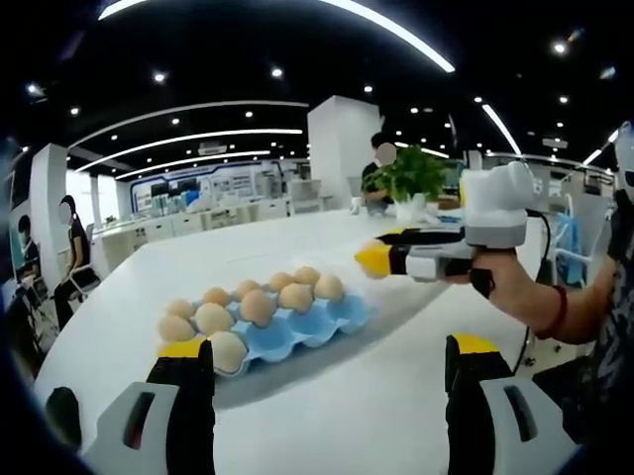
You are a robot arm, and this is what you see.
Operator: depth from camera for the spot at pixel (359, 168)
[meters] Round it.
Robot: 3.61 meters
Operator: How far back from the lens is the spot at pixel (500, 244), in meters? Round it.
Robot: 0.14 meters
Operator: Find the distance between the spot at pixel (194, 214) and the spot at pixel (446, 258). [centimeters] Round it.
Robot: 277 centimeters
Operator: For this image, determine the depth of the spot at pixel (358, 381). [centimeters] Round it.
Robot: 16 centimeters
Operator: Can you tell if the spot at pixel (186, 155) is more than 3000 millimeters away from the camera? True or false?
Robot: true
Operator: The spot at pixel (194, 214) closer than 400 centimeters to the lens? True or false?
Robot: true
